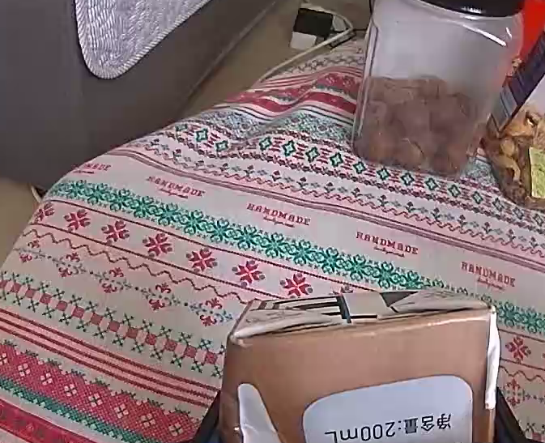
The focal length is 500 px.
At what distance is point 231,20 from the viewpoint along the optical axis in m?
0.752

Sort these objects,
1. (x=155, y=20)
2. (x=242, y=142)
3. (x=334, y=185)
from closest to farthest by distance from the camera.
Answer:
(x=334, y=185) < (x=242, y=142) < (x=155, y=20)

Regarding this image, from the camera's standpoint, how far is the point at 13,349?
238 mm

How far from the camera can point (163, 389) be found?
237 mm

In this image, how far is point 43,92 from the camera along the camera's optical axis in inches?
18.17

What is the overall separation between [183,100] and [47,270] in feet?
1.610

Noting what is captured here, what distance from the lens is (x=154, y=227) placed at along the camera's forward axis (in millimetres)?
300

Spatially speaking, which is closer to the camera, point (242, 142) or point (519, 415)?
point (519, 415)

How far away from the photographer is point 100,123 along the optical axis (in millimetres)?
500

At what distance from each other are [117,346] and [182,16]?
44.0 cm

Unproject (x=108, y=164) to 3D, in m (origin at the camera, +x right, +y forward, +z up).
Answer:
(-0.115, 0.333, 0.041)

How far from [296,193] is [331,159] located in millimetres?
42

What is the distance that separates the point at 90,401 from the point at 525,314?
0.269 m

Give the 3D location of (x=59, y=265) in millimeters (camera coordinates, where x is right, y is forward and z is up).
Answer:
(-126, 274, -22)

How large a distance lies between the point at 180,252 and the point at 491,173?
24.7cm

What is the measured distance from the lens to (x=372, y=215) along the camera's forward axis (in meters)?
0.329

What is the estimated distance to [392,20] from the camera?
0.279 metres

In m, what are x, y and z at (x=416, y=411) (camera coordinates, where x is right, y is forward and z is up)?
(0.027, 0.089, -0.037)

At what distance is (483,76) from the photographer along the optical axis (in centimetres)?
28.5

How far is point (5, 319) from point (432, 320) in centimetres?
24.3

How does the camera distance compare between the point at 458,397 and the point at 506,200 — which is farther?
the point at 506,200

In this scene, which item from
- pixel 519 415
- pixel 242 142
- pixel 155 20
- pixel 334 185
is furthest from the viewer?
pixel 155 20

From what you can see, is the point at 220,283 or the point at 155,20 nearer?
the point at 220,283
